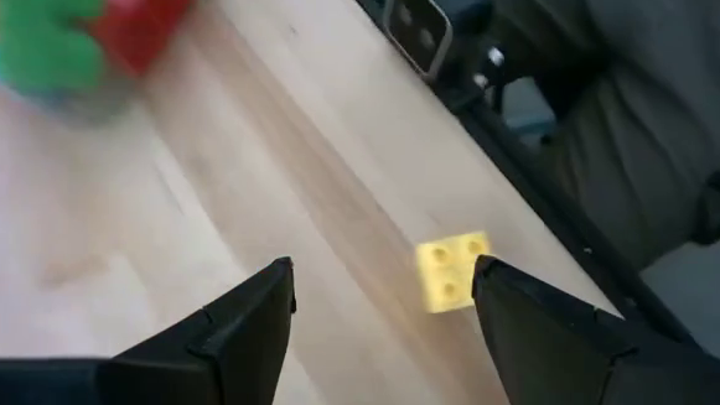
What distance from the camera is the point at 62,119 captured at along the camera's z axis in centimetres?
22.7

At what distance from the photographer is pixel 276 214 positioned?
0.212 meters

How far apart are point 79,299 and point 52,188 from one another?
0.213ft

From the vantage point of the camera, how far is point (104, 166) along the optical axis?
219 millimetres

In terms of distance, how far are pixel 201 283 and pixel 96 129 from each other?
0.111 meters

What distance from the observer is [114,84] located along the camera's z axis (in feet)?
0.765

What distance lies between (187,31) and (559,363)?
0.260 metres

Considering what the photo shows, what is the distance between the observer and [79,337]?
7.63 inches

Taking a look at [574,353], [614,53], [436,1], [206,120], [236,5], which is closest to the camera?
[574,353]

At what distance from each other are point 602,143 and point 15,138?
53.6 centimetres

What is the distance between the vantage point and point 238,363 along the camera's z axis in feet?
0.219

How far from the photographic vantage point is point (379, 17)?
0.246 metres

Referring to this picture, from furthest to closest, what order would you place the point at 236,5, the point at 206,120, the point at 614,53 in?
the point at 614,53, the point at 236,5, the point at 206,120

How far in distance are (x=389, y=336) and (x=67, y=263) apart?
0.171 m

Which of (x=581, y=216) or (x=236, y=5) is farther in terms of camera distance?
(x=236, y=5)

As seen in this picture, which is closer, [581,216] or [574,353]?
[574,353]

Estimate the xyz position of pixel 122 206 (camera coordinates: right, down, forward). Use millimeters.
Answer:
(-129, 2, 212)

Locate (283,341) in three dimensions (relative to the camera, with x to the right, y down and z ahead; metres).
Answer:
(-0.018, 0.033, 0.094)

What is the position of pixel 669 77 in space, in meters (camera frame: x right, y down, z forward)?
(0.326, -0.132, 0.428)

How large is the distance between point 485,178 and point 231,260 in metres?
0.142

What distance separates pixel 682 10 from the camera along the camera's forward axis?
42.6cm

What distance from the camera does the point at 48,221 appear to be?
8.25 inches

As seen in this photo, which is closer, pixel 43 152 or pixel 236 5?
pixel 43 152
